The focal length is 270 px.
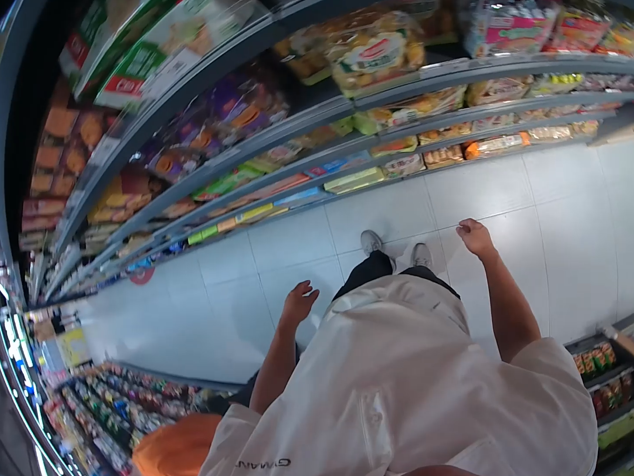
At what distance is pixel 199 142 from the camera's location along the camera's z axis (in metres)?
0.545

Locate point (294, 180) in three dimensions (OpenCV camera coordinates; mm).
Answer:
(-94, -237, 1099)

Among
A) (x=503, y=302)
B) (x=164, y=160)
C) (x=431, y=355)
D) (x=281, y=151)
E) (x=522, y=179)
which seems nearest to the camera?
(x=431, y=355)

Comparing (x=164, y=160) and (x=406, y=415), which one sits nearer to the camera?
(x=406, y=415)

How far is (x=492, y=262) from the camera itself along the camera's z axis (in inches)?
19.26

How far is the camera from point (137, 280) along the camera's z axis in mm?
2583

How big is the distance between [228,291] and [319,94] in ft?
5.635

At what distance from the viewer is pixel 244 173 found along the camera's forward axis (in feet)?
2.778

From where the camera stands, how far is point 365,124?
68.8 centimetres

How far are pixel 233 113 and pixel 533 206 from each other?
1.476m

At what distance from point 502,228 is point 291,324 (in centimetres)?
127.3

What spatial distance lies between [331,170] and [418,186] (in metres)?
0.528

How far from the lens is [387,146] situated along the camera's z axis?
3.086 feet

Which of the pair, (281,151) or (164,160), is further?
(281,151)

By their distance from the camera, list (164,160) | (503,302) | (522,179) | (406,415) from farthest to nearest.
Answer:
(522,179)
(164,160)
(503,302)
(406,415)

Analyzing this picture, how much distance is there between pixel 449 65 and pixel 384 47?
15.8 cm

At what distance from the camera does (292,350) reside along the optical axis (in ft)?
1.810

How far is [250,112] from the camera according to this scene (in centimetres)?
48.6

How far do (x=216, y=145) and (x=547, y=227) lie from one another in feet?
5.165

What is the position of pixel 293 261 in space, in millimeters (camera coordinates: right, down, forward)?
(-149, 150, 1681)

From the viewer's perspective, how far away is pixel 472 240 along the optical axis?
22.30 inches

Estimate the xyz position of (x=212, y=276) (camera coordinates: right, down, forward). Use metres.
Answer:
(-0.839, 0.297, 2.014)
